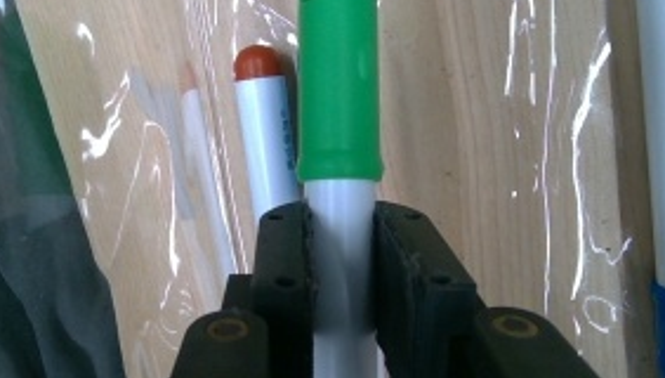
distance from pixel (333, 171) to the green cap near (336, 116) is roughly 1 centimetre
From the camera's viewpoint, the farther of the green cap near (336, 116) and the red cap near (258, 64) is the red cap.
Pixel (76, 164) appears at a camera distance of 18 centimetres.
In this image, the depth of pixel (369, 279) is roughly 10 centimetres.
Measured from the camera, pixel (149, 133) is 17 centimetres away.
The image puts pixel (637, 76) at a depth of 14 centimetres.
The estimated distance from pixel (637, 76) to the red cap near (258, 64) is 10 centimetres.
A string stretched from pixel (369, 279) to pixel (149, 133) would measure 11 centimetres.
